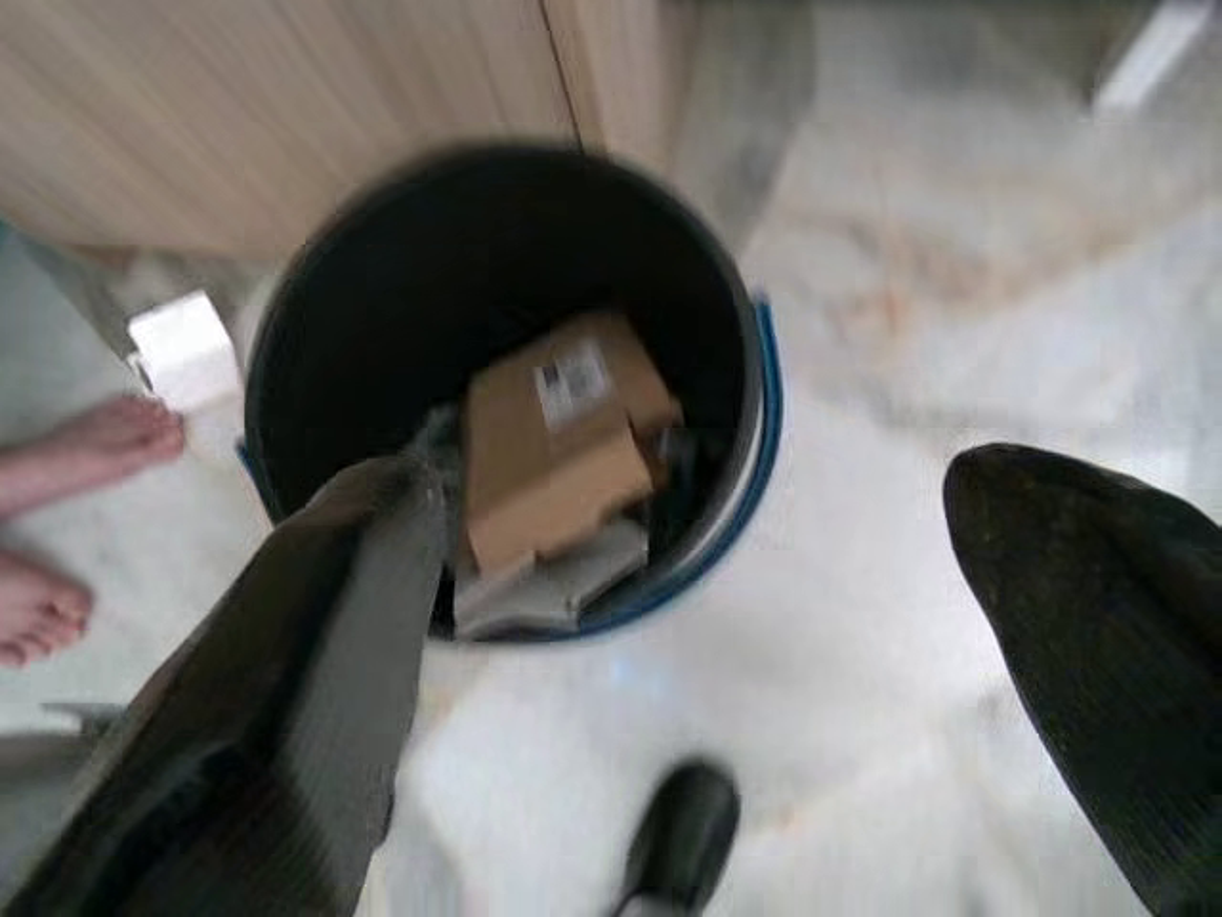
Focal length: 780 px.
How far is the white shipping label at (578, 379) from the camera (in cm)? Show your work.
Real span ~ 4.8 cm
Edge pixels: (541, 401), (604, 364)
Span in pixels = sqrt((604 - 541)**2 + (401 - 364)**2) = 73 px
Distance from the camera = focal length * real span / span in pixels = 780 * 4.8 / 73 = 51.3 cm
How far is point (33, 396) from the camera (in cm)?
81.9
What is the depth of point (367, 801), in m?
0.07
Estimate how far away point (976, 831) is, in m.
0.61
